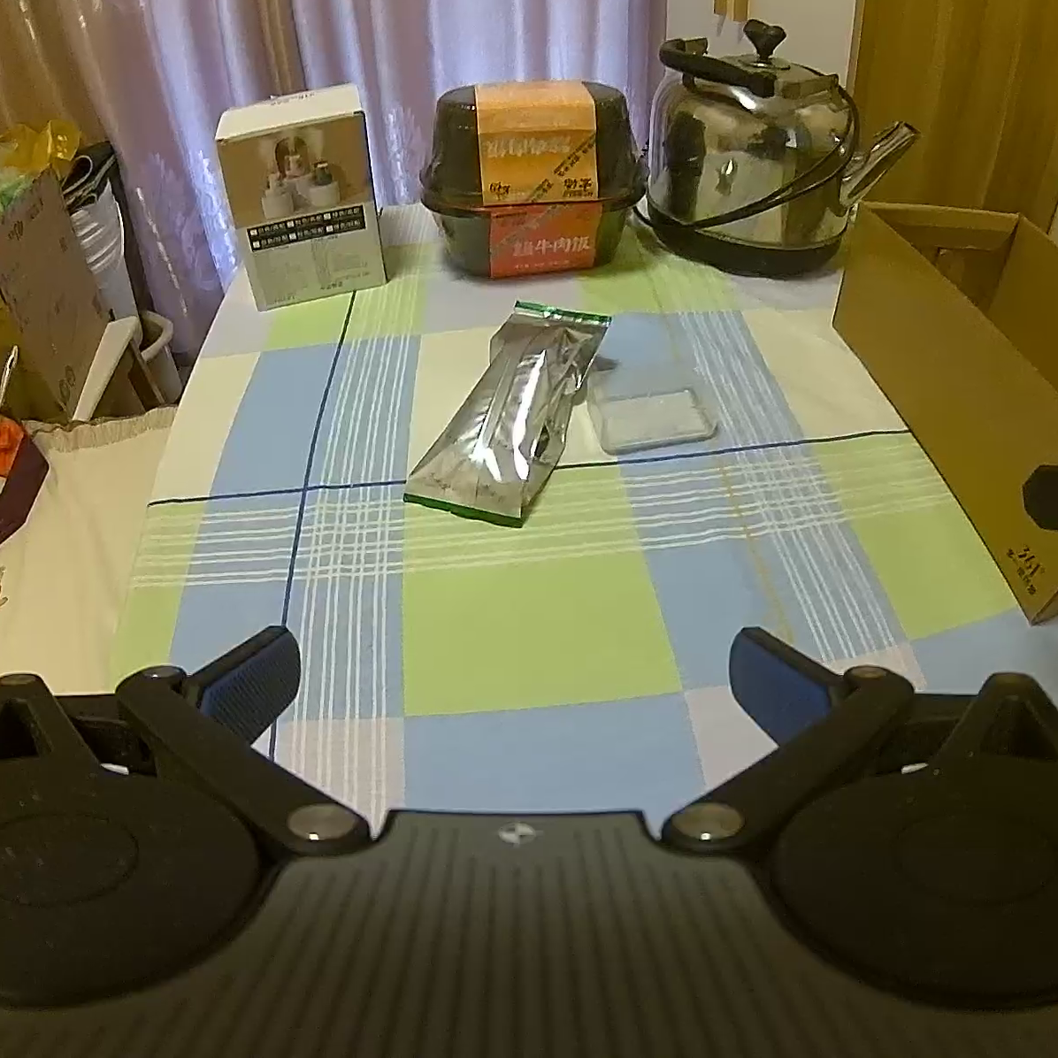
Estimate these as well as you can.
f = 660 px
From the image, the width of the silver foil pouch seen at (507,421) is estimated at 7.0 cm.
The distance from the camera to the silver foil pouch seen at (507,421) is 42.4 cm.
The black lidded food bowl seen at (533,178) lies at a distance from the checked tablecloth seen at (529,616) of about 37.0 cm.
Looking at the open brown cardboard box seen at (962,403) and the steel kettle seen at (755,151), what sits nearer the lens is the open brown cardboard box.
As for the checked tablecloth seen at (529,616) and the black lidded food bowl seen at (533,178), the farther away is the black lidded food bowl.
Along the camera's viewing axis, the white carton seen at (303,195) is 53.0 cm out.
